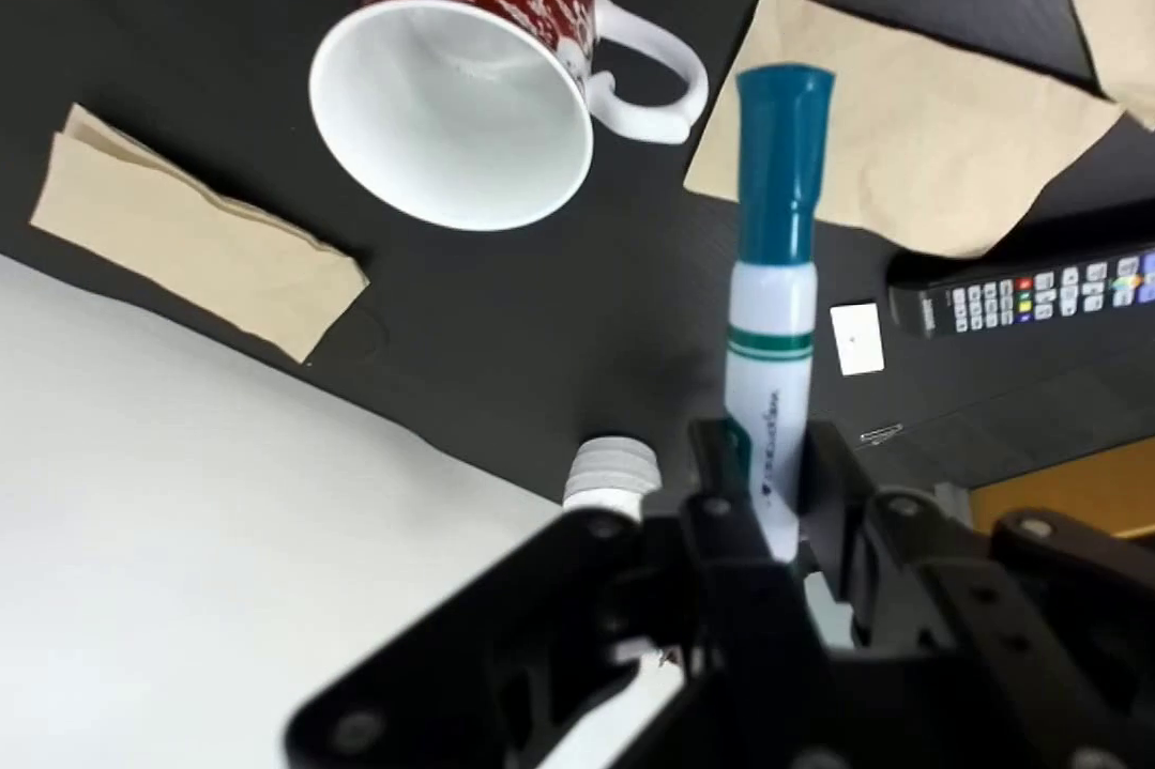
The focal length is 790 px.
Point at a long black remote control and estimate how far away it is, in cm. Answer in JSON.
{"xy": [1095, 281], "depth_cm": 41.8}
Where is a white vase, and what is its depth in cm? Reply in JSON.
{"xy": [613, 471], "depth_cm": 59.9}
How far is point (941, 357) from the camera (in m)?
0.507
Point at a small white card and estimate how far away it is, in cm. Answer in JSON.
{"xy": [855, 340], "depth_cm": 49.7}
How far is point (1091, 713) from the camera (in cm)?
7.6
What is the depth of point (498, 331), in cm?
51.3
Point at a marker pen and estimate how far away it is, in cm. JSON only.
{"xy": [773, 310], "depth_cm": 15.2}
